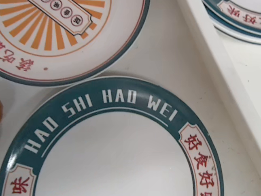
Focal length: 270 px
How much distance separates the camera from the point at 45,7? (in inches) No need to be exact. 11 inches
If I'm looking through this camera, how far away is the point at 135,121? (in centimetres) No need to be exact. 25 centimetres
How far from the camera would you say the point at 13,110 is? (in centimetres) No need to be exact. 27 centimetres
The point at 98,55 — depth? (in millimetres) 261 millimetres
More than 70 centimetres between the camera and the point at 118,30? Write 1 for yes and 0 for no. 0
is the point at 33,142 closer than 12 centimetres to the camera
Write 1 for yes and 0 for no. 0
